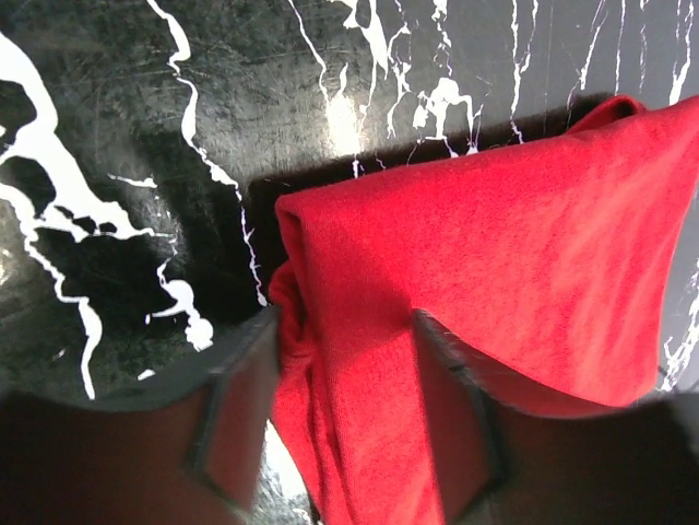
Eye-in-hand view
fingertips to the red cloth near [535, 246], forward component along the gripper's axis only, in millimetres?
Approximately 39 millimetres.
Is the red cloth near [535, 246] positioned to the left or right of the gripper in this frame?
Right.
